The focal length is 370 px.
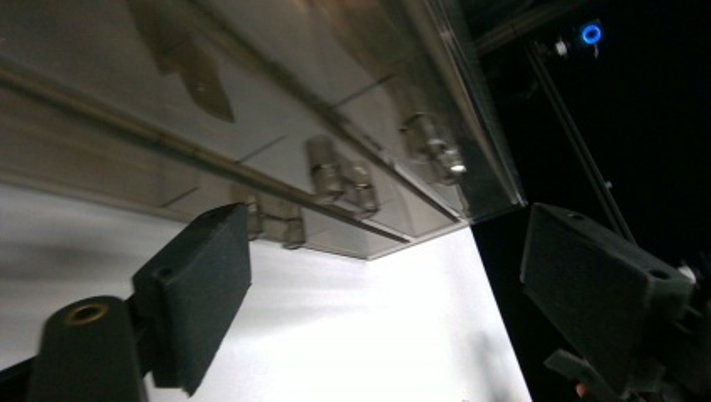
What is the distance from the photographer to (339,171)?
0.104 meters

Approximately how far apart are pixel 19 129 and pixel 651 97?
5.464 ft

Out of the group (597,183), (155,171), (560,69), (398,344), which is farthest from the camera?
(560,69)

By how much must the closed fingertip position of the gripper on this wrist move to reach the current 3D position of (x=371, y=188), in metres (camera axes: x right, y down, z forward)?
(-0.004, -0.012, 0.009)

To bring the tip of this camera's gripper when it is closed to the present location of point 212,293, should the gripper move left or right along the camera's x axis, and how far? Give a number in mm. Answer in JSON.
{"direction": "left", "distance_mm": 37}

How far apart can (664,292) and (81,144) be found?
11.1cm

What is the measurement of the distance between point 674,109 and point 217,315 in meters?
1.654

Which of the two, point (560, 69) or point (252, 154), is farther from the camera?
point (560, 69)

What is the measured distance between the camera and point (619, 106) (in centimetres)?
129.8

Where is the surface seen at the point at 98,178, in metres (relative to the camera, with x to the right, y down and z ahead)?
(-0.059, -0.005, 0.083)

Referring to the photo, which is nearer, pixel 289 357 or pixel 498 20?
pixel 289 357

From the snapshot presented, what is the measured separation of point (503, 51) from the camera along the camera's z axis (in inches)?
56.32

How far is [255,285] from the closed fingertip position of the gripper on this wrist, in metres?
0.069

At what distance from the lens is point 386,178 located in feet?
0.401

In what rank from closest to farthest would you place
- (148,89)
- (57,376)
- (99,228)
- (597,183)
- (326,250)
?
(57,376) → (148,89) → (99,228) → (326,250) → (597,183)

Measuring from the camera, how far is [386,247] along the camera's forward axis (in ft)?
0.724

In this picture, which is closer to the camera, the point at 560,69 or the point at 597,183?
the point at 597,183

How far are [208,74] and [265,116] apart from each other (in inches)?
1.01

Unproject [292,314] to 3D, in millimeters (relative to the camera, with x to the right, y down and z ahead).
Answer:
(-29, 51, 165)

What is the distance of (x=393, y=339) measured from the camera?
24.3cm

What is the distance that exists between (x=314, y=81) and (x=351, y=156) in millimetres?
27

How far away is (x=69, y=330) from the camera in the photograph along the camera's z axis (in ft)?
0.158

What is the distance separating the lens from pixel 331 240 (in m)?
0.186

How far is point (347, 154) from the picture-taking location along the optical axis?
11.0cm

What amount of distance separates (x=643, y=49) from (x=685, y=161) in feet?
1.384

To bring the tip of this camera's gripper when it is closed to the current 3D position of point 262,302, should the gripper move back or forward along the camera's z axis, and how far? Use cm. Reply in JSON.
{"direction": "forward", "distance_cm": 3.8}

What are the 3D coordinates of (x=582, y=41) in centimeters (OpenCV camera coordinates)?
(84.5, -59.8, 134.5)
